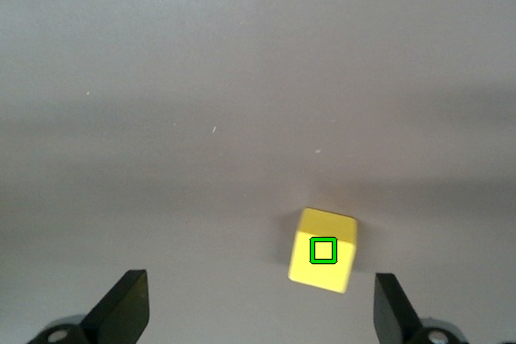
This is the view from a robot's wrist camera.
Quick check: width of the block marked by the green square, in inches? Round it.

Best guess: 2 inches.

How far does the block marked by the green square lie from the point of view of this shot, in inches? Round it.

Roughly 13 inches.

